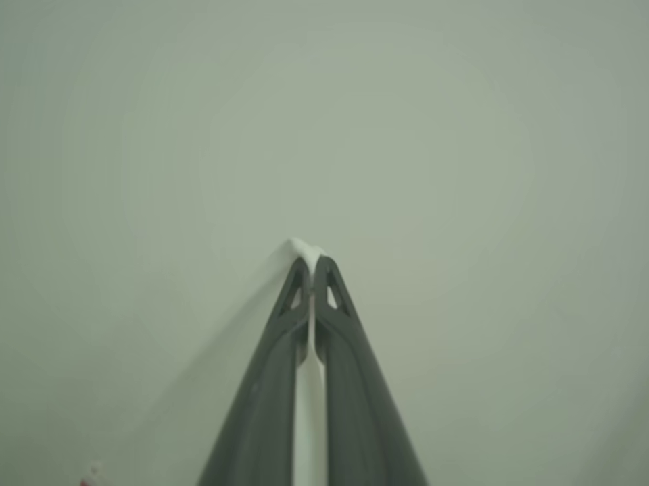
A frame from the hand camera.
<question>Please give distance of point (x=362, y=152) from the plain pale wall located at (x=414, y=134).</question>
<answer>0.074 meters.</answer>
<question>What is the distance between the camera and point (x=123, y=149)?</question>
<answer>0.258 meters.</answer>
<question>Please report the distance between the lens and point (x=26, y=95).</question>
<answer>0.228 meters.</answer>
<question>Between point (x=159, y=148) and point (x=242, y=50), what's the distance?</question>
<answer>0.115 meters.</answer>
